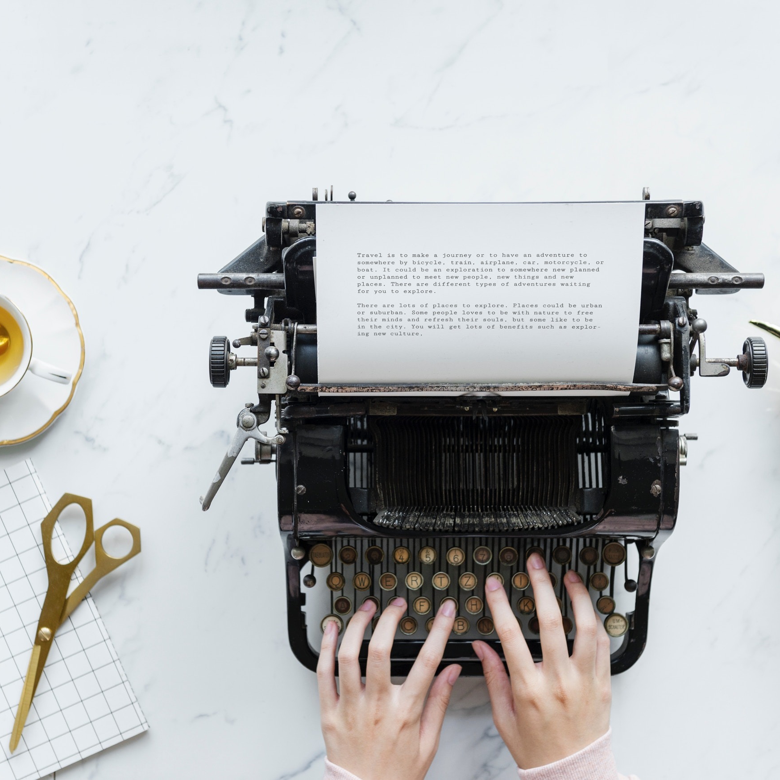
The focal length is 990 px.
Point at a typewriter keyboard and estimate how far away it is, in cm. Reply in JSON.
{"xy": [461, 579], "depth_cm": 64.5}
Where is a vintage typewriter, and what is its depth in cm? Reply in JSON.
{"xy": [470, 455], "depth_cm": 62.2}
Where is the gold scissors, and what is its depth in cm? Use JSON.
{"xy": [61, 596], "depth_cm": 70.6}
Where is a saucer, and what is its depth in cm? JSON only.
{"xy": [32, 388], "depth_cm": 71.4}
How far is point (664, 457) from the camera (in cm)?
59.0
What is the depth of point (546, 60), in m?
0.726
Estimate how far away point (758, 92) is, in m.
0.725
